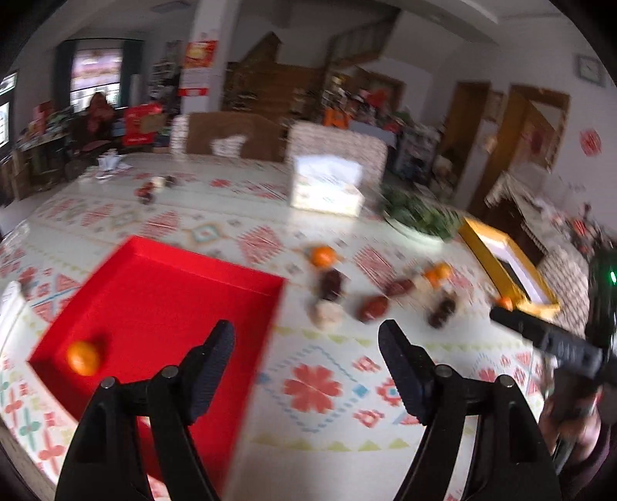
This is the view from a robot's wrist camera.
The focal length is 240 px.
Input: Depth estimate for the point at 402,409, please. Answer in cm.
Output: about 18.7 centimeters
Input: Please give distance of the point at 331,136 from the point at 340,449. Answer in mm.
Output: about 943 millimeters
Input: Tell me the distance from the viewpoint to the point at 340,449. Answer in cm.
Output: about 15.2 centimeters
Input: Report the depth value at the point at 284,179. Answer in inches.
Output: about 22.7 inches
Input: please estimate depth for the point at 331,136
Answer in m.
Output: about 0.839 meters
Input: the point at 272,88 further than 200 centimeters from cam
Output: yes
